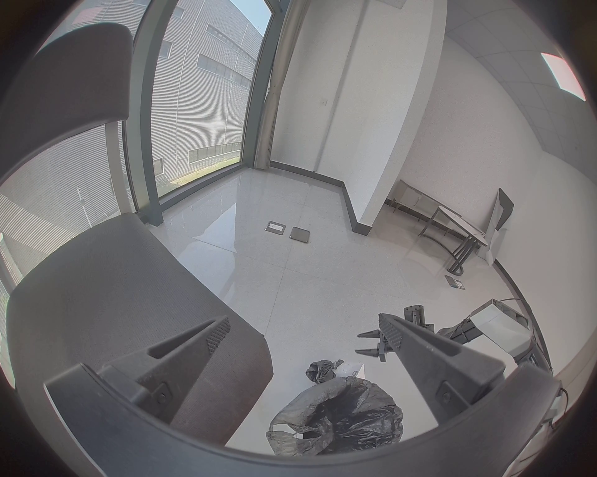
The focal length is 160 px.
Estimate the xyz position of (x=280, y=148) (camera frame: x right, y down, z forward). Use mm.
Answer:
(-254, -1280, 2080)

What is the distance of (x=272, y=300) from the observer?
2.107 feet

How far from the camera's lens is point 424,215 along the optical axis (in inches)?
77.18

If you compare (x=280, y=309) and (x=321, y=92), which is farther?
(x=321, y=92)

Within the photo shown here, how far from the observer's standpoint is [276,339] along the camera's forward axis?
0.517 metres

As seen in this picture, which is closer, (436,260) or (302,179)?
(436,260)

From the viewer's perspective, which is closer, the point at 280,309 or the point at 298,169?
the point at 280,309

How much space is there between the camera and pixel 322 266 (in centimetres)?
87.5

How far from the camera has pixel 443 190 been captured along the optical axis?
1883 millimetres

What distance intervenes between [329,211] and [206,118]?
1.355 m

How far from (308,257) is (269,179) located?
1200 mm

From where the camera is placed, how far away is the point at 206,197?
1.125 m

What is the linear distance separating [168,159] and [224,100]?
80.6cm

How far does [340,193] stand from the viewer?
2.023 meters

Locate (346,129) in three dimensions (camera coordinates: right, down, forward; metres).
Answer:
(0.632, -1.438, 1.808)

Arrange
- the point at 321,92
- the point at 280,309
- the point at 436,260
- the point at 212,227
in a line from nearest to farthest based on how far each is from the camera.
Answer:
the point at 280,309, the point at 212,227, the point at 436,260, the point at 321,92

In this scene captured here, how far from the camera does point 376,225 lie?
4.992ft

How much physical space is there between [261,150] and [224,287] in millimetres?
1785

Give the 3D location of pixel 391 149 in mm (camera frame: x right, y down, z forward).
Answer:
(630, -613, 907)

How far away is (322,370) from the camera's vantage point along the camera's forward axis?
0.393 metres

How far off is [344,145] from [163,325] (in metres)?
2.387

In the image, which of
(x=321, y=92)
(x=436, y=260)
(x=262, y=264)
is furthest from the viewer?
(x=321, y=92)

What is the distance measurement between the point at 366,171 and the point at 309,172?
1041 millimetres
